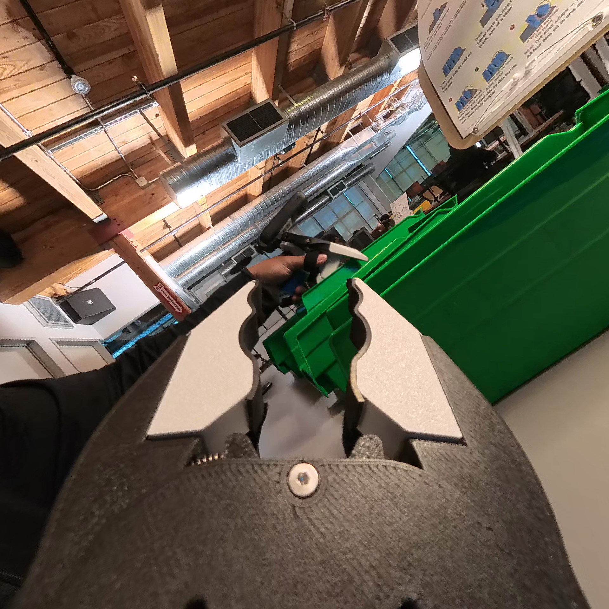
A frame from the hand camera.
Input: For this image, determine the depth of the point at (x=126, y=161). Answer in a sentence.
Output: From where the picture was taken, the point at (x=126, y=161) is about 2.85m away.
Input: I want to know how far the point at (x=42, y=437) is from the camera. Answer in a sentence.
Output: The camera sees the point at (x=42, y=437) at a depth of 0.28m.
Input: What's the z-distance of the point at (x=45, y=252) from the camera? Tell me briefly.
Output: Measured from the camera, the point at (x=45, y=252) is 2.79m away.
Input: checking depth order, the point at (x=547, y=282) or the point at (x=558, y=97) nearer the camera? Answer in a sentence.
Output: When the point at (x=547, y=282) and the point at (x=558, y=97) are compared by distance to the camera, the closer is the point at (x=547, y=282).
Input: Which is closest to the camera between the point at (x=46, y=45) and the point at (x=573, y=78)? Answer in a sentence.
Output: Between the point at (x=46, y=45) and the point at (x=573, y=78), the one more in the foreground is the point at (x=46, y=45).
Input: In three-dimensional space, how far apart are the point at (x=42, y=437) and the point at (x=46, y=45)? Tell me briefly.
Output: Straight-line distance, the point at (x=42, y=437) to the point at (x=46, y=45): 2.88m.
